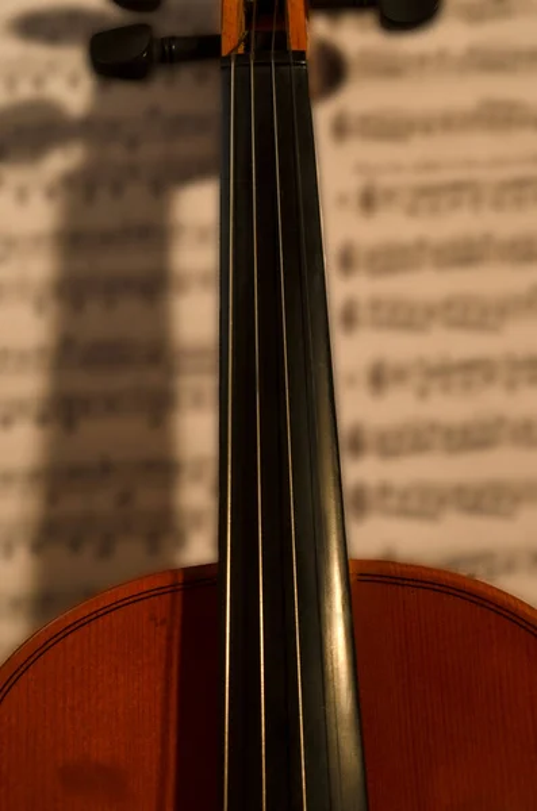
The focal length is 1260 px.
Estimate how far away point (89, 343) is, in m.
0.407
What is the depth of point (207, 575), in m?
0.302
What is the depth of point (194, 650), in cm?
29.6
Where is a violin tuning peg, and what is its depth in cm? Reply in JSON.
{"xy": [146, 50], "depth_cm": 34.6}
